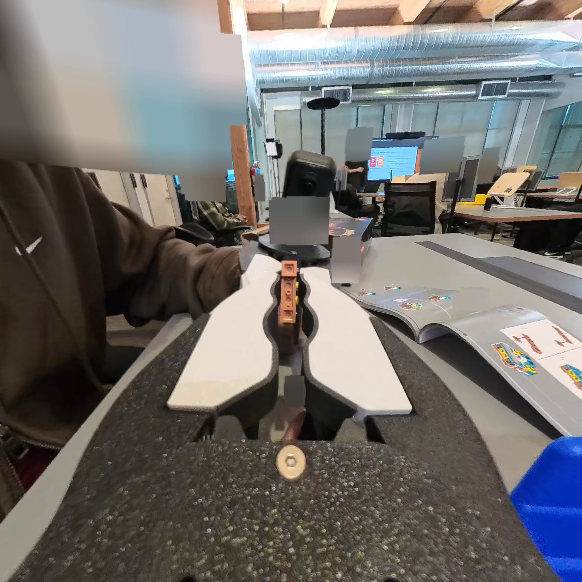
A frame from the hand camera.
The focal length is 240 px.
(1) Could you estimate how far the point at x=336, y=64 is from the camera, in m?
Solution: I'd say 4.080 m.
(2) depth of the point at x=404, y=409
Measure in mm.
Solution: I'd estimate 64 mm.
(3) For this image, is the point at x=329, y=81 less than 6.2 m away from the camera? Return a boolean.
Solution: true
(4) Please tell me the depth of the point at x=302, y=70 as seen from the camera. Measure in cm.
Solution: The depth is 414.3 cm.
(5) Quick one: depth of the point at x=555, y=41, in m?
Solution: That's 3.643 m.
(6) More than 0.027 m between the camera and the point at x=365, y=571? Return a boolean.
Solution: true
